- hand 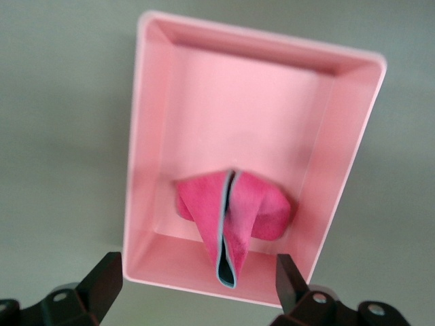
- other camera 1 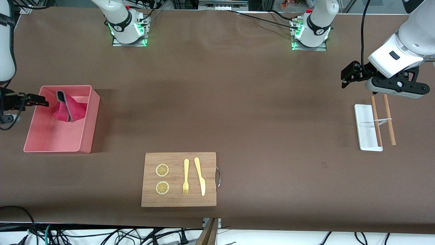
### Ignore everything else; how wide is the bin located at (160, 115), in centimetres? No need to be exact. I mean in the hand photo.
24

